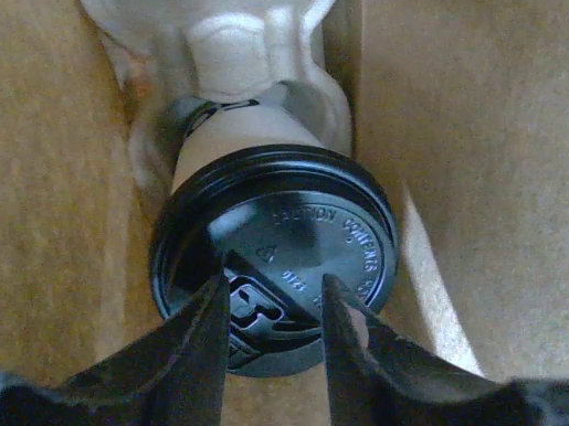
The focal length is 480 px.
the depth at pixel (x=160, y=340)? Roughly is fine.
4 inches.
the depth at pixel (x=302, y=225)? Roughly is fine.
6 inches.
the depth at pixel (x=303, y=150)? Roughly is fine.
6 inches.
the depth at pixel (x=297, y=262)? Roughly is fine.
6 inches.
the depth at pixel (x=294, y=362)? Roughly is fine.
7 inches.
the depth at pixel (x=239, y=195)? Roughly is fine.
6 inches.
